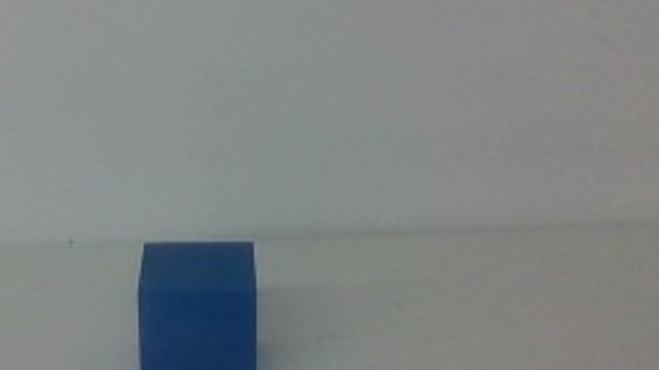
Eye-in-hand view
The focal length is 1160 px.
larger camera distance pixel x=421, y=319 or pixel x=632, y=183 ... Pixel x=632, y=183.
pixel x=55, y=116 camera distance ... 60.6 cm.
pixel x=185, y=8 distance from lens ... 59.4 cm.
depth at pixel x=114, y=235 ... 63.5 cm.
point-to-point distance pixel x=185, y=8–pixel x=632, y=183 ... 26.4 cm.
pixel x=55, y=116 distance from pixel x=421, y=319 ... 21.8 cm.
